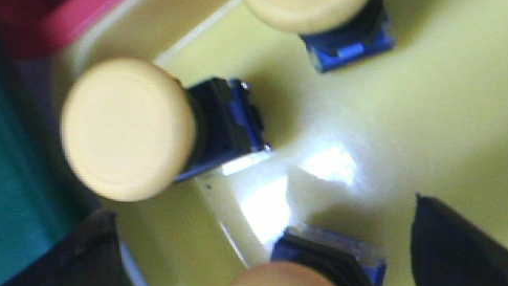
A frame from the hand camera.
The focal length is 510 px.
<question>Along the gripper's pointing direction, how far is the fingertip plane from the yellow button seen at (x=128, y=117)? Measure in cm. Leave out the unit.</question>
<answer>3.0</answer>
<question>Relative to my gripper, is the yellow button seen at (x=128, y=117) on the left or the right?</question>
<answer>left</answer>
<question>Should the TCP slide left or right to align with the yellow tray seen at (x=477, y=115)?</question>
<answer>right</answer>
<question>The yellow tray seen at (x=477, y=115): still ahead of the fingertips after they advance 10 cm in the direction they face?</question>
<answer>No</answer>
